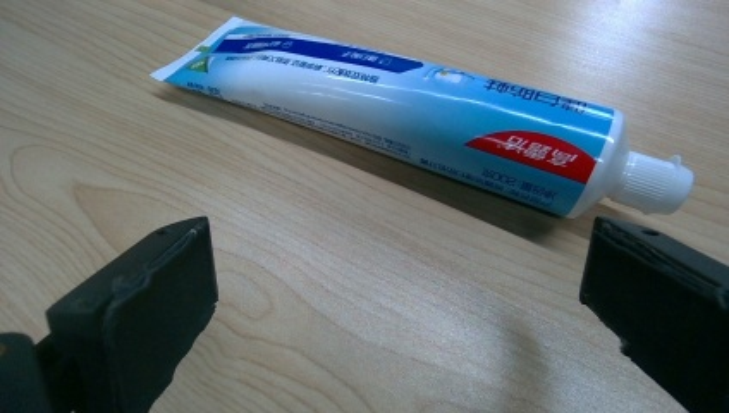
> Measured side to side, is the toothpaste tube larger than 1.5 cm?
yes
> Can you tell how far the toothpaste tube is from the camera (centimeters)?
By my estimate, the toothpaste tube is 13.0 cm from the camera.
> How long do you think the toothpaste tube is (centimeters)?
The longest side of the toothpaste tube is approximately 20.9 cm.
